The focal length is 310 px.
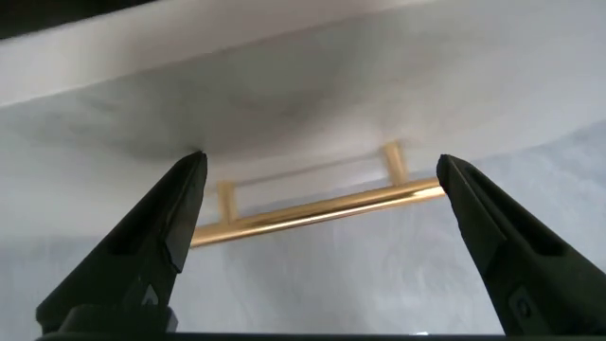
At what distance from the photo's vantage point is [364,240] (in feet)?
2.017

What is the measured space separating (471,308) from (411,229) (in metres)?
0.173

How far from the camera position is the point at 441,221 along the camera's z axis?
604 millimetres

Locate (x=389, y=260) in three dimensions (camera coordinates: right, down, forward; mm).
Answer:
(173, 176, 599)

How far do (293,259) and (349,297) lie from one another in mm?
133

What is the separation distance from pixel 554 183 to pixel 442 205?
22.0 cm

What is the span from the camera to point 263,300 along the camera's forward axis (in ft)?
2.003

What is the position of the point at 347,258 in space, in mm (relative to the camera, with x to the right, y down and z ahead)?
(91, 176, 611)

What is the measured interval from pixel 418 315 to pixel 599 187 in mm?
428

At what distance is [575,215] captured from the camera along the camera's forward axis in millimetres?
577

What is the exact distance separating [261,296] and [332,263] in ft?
0.514

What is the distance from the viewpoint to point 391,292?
0.585m

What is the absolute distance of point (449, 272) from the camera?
579 mm

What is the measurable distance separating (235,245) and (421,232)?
0.381m

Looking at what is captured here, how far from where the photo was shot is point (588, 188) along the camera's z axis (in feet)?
1.921

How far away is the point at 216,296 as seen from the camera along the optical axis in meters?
0.627

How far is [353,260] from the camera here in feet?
1.993

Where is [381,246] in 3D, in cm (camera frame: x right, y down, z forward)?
(15.8, 15.2, 60.7)
